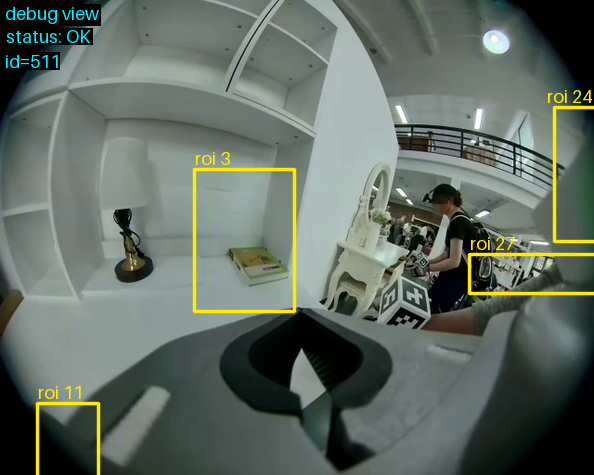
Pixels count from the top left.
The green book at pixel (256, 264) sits fifty-one centimetres from the camera.
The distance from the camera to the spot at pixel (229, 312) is thirty-one centimetres.
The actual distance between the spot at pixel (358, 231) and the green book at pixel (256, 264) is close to one hundred five centimetres.
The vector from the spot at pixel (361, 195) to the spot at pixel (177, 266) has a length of one hundred thirty-five centimetres.
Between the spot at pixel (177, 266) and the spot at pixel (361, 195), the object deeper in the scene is the spot at pixel (361, 195).
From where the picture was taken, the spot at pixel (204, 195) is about forty-seven centimetres away.
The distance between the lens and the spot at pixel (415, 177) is three hundred five centimetres.
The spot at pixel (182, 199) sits forty-two centimetres from the camera.
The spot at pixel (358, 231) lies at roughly one hundred twenty-six centimetres from the camera.
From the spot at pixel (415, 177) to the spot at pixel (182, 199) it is four hundred seventy-five centimetres.
